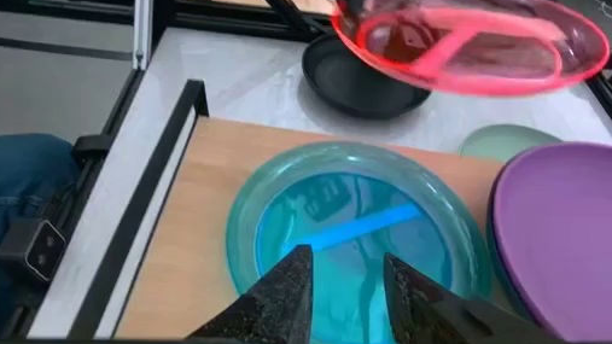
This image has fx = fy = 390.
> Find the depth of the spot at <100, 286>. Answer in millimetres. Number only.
171
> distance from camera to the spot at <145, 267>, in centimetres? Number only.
21.2
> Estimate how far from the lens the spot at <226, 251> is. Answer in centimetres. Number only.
22.5
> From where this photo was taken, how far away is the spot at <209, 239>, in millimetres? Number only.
234
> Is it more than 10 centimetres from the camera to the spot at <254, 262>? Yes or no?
Yes
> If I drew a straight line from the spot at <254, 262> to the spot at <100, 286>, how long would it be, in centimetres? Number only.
8.0
